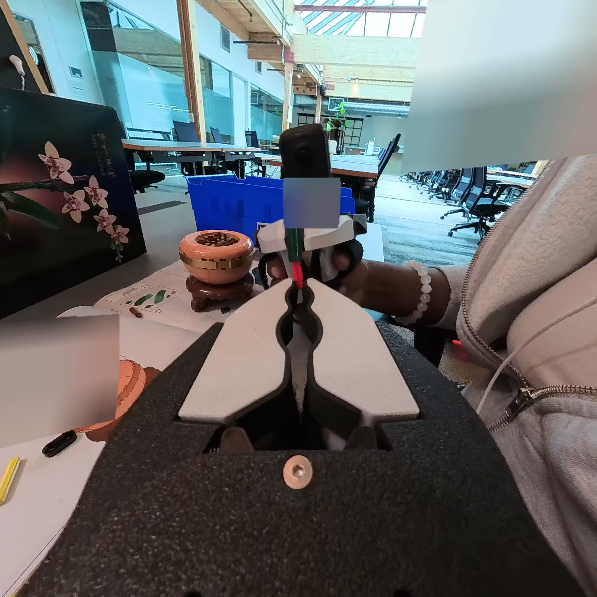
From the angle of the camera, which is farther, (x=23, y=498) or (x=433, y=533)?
(x=23, y=498)

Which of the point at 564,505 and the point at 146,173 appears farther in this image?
the point at 146,173

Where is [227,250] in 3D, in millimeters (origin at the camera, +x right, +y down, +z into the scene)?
(-73, -49, 257)

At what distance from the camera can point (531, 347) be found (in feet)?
0.551

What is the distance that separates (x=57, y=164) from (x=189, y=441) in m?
0.351

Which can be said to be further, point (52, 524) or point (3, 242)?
point (3, 242)

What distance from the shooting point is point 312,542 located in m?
0.041

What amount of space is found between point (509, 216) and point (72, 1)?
6.598 meters

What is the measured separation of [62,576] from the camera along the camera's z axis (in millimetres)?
41

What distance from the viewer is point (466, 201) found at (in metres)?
3.526

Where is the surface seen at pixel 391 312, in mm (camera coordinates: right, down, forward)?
(104, 16, 280)

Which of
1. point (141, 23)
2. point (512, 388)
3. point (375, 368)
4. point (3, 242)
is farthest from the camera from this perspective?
point (141, 23)

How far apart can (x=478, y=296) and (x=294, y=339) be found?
164 millimetres

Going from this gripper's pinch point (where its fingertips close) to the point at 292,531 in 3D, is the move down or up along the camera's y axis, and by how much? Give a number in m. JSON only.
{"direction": "down", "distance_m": 0.048}

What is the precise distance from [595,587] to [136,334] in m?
0.336

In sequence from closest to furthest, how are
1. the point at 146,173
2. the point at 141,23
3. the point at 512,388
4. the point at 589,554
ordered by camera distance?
the point at 589,554, the point at 512,388, the point at 146,173, the point at 141,23

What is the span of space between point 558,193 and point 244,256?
253mm

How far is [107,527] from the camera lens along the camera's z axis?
43mm

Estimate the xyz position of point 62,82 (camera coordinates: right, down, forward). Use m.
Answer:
(-3.575, -3.264, 3.791)

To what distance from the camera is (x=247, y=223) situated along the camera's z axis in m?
0.432

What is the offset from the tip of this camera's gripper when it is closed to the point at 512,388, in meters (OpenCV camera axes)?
(0.167, 0.079, 0.052)

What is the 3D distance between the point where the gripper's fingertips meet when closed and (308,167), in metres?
0.144

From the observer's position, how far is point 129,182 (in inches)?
13.75

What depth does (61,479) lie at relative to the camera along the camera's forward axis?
0.451 ft

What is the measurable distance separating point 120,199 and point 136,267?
0.093 m

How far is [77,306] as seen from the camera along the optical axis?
27.2 centimetres

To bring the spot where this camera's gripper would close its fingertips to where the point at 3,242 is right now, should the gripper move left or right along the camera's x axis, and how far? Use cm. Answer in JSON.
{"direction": "left", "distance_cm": 27.5}
